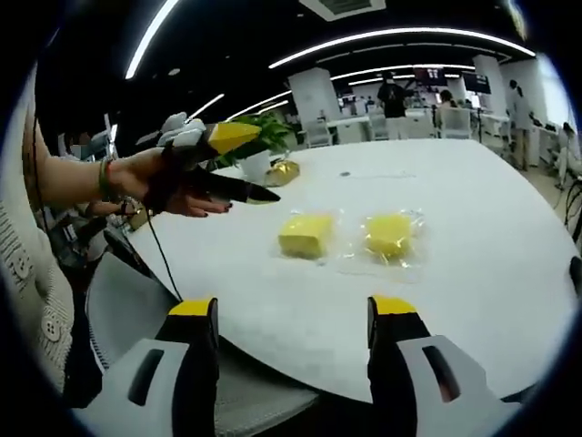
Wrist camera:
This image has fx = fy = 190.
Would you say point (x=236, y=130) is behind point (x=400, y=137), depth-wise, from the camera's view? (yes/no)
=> no
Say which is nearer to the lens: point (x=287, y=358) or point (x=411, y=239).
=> Point (x=287, y=358), it seems.
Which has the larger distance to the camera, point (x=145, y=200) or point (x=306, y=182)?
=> Probably point (x=306, y=182).
